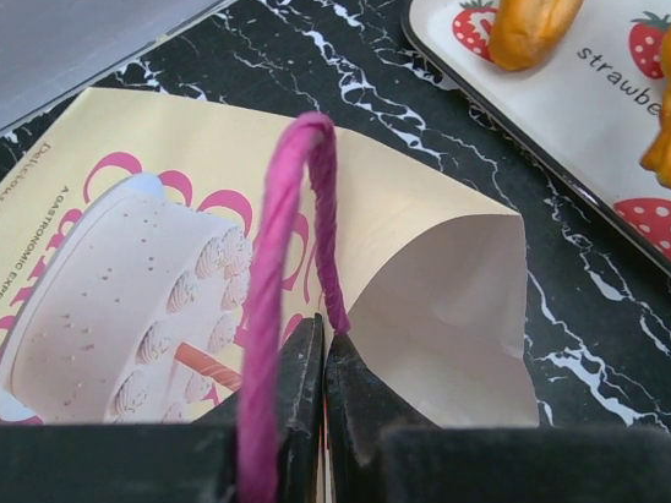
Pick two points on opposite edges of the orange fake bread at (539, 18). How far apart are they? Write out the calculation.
Physical span ≈ 5.2 cm
Opposite edges: (499, 6), (568, 27)
Span in pixels = √((568 − 499)² + (27 − 6)²) = 72 px
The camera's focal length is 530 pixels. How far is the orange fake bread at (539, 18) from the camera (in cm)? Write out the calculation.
Distance = focal length × physical span ÷ span in pixels = 530 × 5.2 ÷ 72 = 38.3 cm
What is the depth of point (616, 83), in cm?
39.8
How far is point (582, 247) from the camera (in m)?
0.360
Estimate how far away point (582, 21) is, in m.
0.418
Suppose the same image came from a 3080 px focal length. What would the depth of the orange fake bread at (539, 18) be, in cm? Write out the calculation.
Distance = focal length × physical span ÷ span in pixels = 3080 × 5.2 ÷ 72 = 222.4 cm
